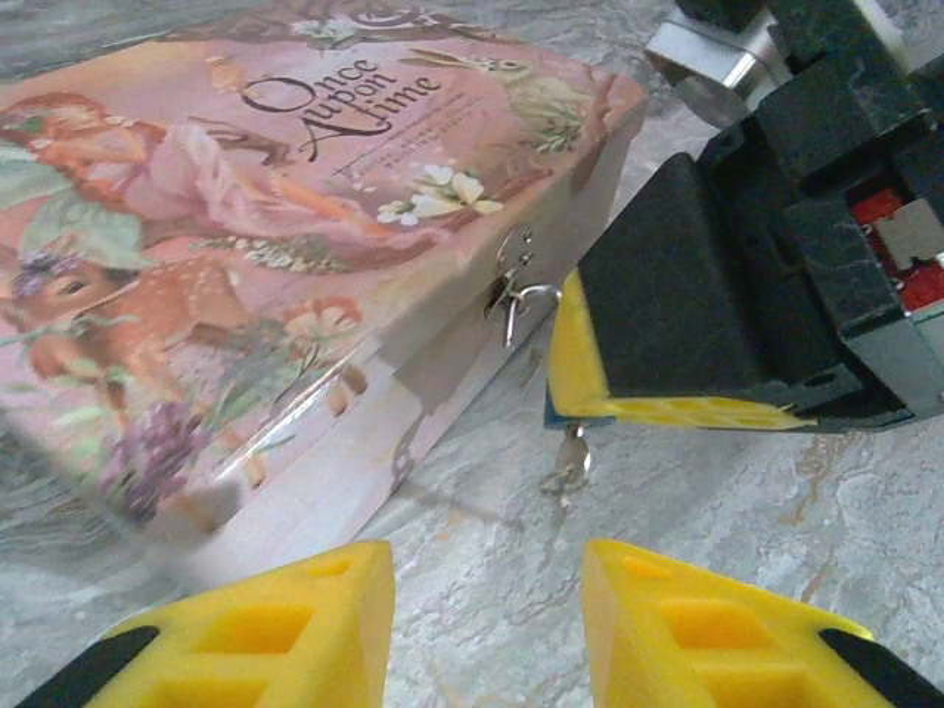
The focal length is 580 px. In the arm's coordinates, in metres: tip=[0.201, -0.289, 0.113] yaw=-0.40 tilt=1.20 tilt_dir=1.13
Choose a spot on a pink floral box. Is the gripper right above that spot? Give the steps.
Pink floral box: at (266, 251)
Going straight down, the gripper lands at: (479, 601)
Gap right in the image ≈ -0.059 m
Gap up in the image ≈ 0.088 m
Image right, in the arm's axes = (cos(yaw), sin(yaw)) = (cos(-0.40), sin(-0.40)) = (0.921, -0.389)
Image up, in the arm's axes = (-sin(yaw), cos(yaw)) = (0.389, 0.921)
Move = gap right × image right + gap up × image up = -0.059 × (0.921, -0.389) + 0.088 × (0.389, 0.921) = (-0.020, 0.104) m
Goal = tip + move = (0.201, -0.289) + (-0.020, 0.104) = (0.181, -0.185) m
Length of the move = √((-0.020)² + 0.104²) = 0.106 m
Lined up (within 0.02 m)? 0.106 ≥ 0.02, so no
